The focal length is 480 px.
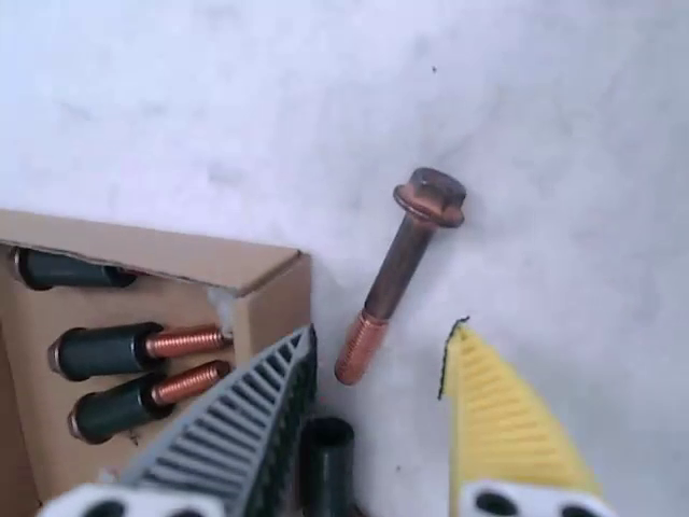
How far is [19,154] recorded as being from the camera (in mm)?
179

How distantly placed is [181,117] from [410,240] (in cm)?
8.4

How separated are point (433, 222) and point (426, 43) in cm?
5.0

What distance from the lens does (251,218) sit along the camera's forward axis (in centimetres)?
16.4

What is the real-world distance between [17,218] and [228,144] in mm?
94

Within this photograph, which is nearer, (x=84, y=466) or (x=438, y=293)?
(x=438, y=293)

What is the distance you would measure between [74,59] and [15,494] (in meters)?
0.21

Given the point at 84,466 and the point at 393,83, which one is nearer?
the point at 393,83

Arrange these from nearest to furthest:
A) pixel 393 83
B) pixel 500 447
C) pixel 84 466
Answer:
pixel 500 447 < pixel 393 83 < pixel 84 466

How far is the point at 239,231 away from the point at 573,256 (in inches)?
4.20

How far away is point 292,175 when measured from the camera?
156 millimetres

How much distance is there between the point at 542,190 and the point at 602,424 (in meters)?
0.08

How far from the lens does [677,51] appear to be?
126mm

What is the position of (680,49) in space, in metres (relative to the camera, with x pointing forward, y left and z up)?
(0.125, -0.087, 0.054)

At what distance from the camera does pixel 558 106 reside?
0.442ft

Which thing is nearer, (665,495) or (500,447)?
(500,447)

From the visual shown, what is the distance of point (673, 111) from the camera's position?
13.0 centimetres

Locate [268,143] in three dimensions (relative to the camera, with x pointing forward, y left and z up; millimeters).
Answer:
(154, 24, 37)

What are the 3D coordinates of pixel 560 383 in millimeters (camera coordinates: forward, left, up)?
(157, -70, -40)

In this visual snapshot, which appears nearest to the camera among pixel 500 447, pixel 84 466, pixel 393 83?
pixel 500 447

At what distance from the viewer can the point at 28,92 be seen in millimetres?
169

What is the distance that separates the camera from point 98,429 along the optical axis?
7.65 inches

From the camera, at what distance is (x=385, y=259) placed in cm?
15.5
